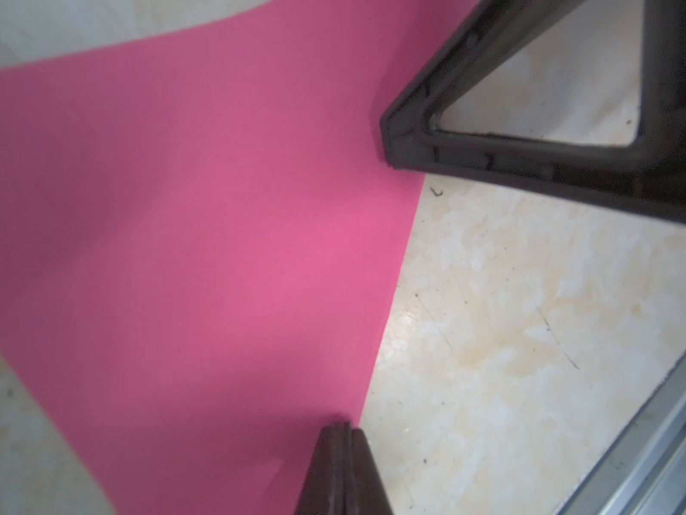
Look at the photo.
Along the camera's viewing axis, the point at <440, 231> is 10.7 centimetres out.
In this photo, of the point at <167, 50> and the point at <432, 208>, the more distant one is the point at <432, 208>.
When the point at <36, 383> and the point at <473, 416> are compared by distance to the camera, the closer is the point at <36, 383>.
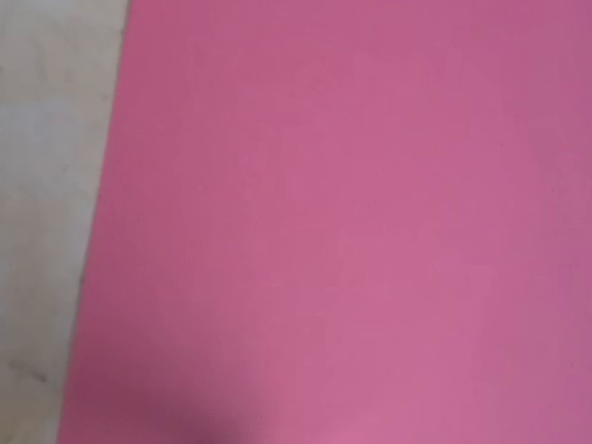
Along the camera's viewing axis, the point at <231, 401> is 10.2 centimetres out.
In this photo, of the point at <338, 133> and the point at <529, 395>, the more distant one is the point at <529, 395>.
When the point at <117, 157> and the point at <517, 190> are compared by distance to the camera, the closer is the point at <117, 157>.
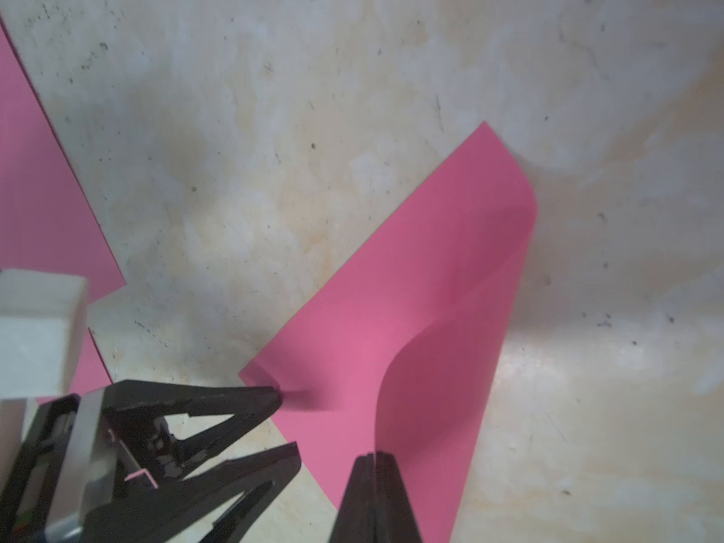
Along the camera's viewing axis, the point at <150, 36> is 16.3 centimetres out.
In this photo, of the point at <234, 102> and the point at <664, 311>, the more distant one is the point at <234, 102>.
When the point at <241, 447> and the point at <587, 44> are compared by distance to the camera, the closer is the point at <587, 44>.
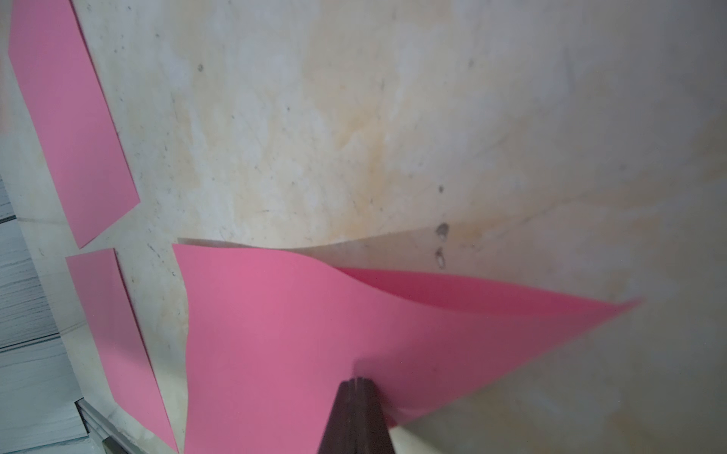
Along the camera's viewing axis, the point at <280, 51> is 8.0 centimetres out.
In this photo, of the point at <178, 361> and the point at <204, 81>, the more distant one is the point at <178, 361>.
When the point at <572, 123> and the point at <188, 40> are compared by distance to the camera, the closer is the point at <572, 123>.
